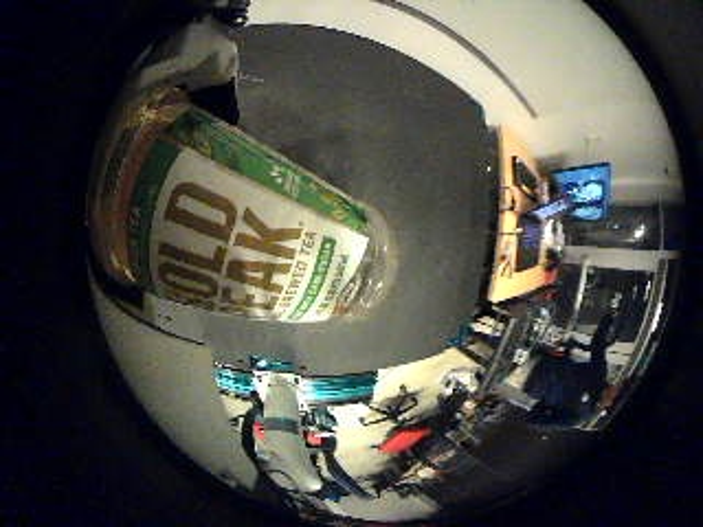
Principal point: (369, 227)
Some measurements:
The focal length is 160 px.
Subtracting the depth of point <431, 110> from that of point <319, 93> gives -117 mm.
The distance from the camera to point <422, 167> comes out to 388 mm.
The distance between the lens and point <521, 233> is 606 mm.
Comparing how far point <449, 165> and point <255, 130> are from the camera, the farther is point <449, 165>.
